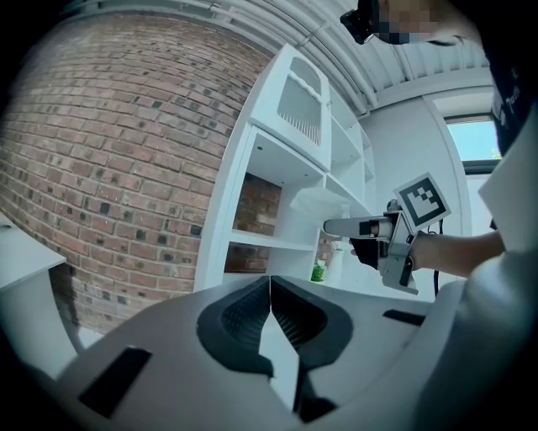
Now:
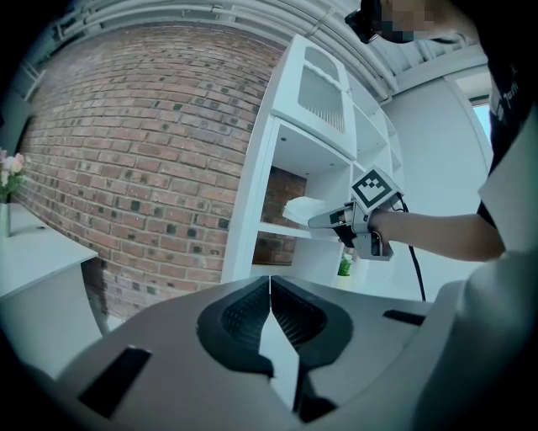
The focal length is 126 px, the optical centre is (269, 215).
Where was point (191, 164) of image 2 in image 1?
[164, 166]
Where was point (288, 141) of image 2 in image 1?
[264, 150]
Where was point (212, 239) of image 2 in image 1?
[183, 246]
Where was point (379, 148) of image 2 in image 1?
[353, 160]
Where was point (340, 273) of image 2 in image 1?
[313, 278]
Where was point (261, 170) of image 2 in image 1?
[234, 177]
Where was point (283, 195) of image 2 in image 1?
[258, 202]
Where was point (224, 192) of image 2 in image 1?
[198, 197]
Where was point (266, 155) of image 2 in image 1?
[240, 162]
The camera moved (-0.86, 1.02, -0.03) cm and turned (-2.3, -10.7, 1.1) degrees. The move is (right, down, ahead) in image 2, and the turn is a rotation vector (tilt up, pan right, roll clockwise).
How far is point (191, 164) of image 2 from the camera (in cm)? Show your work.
In image 1: (164, 166)
Lens distortion: too large to triangulate
Estimated depth ≈ 43.9 cm
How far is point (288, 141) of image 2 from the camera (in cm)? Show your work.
In image 1: (264, 150)
Lens distortion: too large to triangulate
Estimated depth ≈ 31.0 cm
